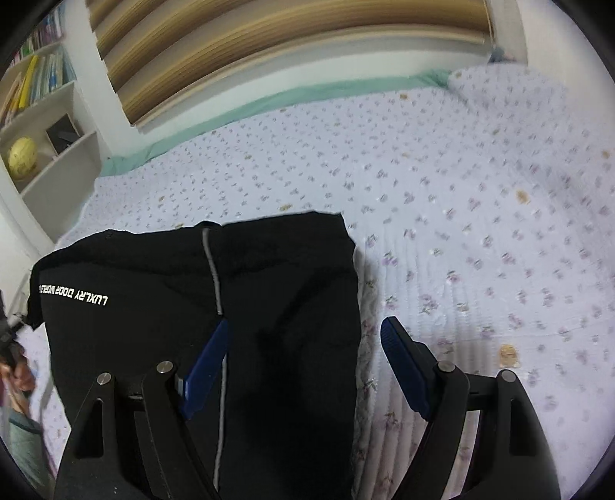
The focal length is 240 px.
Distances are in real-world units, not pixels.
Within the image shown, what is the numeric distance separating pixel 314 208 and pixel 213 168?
32.9 cm

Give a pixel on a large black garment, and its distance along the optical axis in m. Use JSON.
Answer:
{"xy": [277, 292], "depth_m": 0.202}

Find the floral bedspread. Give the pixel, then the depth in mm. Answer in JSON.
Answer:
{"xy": [481, 200], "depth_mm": 220}

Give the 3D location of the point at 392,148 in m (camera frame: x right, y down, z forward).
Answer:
(0.143, -0.175, 0.347)

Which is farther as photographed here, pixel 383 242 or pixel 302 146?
pixel 302 146

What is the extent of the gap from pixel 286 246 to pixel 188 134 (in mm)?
793

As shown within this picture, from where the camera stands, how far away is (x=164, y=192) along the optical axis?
51.5 cm

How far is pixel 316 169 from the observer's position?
36.3 cm

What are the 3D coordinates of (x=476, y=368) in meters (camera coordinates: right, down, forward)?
(0.122, 0.082, 0.121)

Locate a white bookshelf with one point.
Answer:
(42, 127)

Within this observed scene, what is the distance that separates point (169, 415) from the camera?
0.162 feet

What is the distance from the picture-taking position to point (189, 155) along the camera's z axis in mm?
616

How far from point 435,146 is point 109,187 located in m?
1.198

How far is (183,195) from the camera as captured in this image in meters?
0.455

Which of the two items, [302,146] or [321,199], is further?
[302,146]

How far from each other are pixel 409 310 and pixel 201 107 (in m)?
0.938

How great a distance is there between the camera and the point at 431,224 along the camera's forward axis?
0.223 meters

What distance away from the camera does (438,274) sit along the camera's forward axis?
0.184 m

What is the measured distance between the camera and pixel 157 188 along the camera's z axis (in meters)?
0.554

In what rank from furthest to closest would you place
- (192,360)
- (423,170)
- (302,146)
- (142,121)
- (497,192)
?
(142,121)
(302,146)
(423,170)
(497,192)
(192,360)
